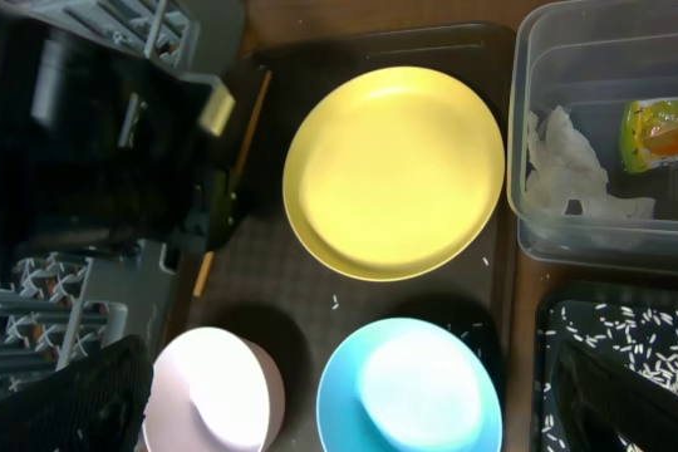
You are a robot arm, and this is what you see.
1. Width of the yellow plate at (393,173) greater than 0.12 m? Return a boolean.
true
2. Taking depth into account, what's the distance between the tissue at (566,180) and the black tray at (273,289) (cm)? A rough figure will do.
25
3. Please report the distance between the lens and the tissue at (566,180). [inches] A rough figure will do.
11
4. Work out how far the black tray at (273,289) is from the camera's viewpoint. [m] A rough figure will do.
0.36
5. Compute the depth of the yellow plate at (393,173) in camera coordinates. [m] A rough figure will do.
0.35
